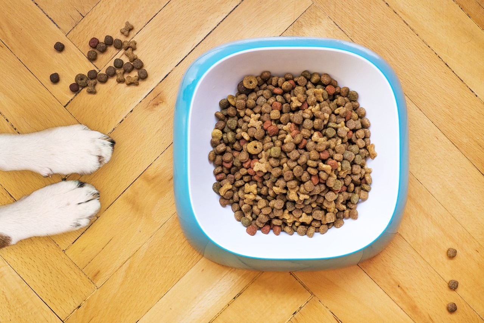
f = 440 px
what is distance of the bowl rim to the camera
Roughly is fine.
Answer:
around 42 cm
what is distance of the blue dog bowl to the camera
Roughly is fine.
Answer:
around 44 cm
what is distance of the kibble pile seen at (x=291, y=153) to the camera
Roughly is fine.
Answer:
around 42 cm
